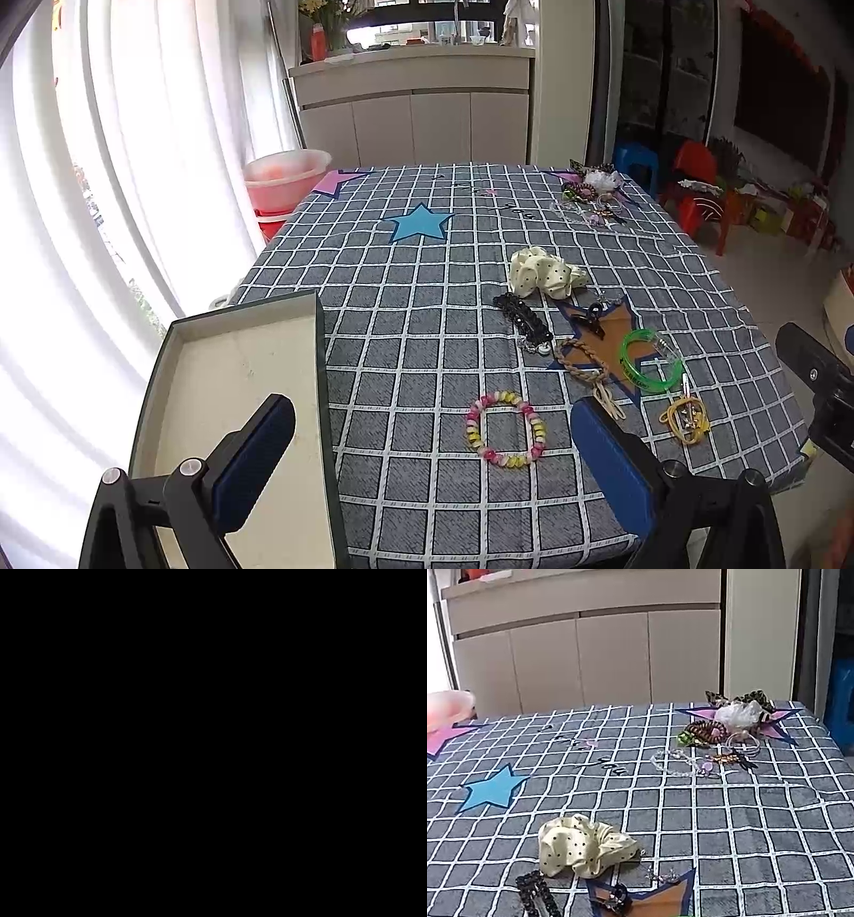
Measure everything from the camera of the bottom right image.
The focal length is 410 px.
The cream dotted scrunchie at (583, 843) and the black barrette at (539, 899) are 7.1 cm apart.
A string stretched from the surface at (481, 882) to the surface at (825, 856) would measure 36.2 cm.
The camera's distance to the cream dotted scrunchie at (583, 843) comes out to 36.8 cm.
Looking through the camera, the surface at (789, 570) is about 139.1 cm away.
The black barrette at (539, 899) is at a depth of 36.3 cm.
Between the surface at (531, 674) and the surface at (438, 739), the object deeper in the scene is the surface at (531, 674).
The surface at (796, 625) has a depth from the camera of 148.2 cm.
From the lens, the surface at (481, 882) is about 39.1 cm away.
